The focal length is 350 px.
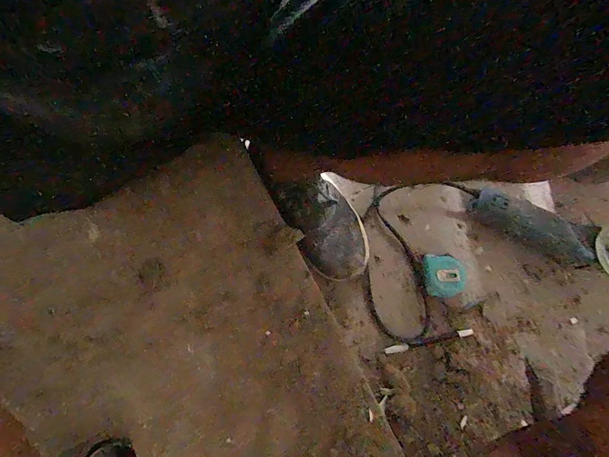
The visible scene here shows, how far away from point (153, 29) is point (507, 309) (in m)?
0.667

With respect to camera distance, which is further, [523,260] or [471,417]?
[523,260]

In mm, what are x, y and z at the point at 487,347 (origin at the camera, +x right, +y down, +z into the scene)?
(292, 191, 564)

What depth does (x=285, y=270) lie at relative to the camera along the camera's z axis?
50.2 cm

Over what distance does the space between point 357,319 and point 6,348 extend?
48.9 cm

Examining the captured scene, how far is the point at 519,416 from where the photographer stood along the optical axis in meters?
0.530

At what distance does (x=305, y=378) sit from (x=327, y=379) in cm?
2.9

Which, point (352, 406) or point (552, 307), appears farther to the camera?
point (552, 307)

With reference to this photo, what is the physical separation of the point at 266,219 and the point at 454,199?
1.133 feet

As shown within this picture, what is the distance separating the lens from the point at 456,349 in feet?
1.845

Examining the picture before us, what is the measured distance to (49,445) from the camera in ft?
1.413

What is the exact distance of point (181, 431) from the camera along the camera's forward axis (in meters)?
0.444

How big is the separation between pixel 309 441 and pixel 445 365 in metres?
0.248

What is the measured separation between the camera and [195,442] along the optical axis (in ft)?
1.447

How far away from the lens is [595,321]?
57.9 centimetres

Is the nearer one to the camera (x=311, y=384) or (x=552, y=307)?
(x=311, y=384)

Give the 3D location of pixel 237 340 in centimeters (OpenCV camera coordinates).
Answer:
(-9.2, 15.3, 47.9)

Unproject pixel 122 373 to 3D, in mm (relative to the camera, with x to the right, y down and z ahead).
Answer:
(-240, 191, 461)

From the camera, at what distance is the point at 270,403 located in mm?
459

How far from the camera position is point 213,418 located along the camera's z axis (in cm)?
45.2

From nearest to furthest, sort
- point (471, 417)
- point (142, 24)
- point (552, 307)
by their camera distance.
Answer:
point (142, 24), point (471, 417), point (552, 307)

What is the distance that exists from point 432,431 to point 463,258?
27.6cm

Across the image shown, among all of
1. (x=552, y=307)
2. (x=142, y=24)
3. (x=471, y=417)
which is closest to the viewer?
(x=142, y=24)
